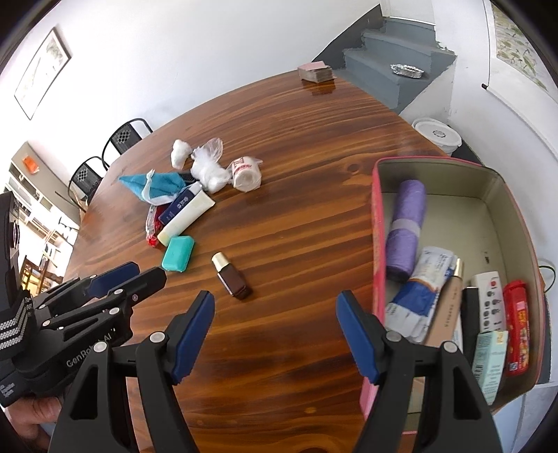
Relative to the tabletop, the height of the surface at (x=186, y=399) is 0.0 centimeters.
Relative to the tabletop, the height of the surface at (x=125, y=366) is 15.2 centimeters.
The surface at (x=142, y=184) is 6.6 centimeters above the tabletop.
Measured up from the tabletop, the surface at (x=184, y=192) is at 2.5 centimeters.
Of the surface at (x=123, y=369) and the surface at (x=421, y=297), the surface at (x=421, y=297) is lower.
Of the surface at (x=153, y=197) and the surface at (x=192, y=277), the surface at (x=153, y=197) is higher.
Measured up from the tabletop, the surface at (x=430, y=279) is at 4.0 centimeters.
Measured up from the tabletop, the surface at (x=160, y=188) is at 4.9 centimeters.
